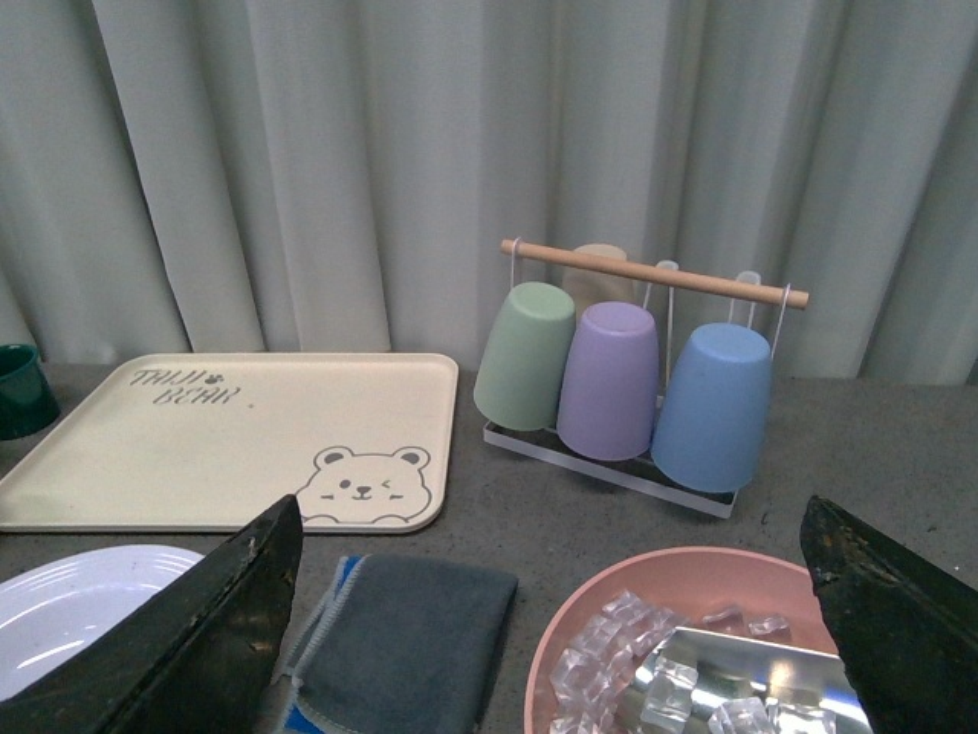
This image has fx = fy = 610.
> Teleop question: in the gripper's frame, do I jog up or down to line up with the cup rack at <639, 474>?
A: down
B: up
A
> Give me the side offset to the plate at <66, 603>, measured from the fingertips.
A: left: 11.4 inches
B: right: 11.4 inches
A
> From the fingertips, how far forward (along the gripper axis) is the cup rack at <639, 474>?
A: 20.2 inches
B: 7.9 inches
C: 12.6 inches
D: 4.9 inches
C
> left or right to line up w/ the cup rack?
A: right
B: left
A
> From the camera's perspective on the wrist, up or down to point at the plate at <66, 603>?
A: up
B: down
B
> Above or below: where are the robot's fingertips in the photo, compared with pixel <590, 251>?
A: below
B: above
A
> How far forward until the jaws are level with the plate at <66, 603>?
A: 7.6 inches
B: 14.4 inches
A
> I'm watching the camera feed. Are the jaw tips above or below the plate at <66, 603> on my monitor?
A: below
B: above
B
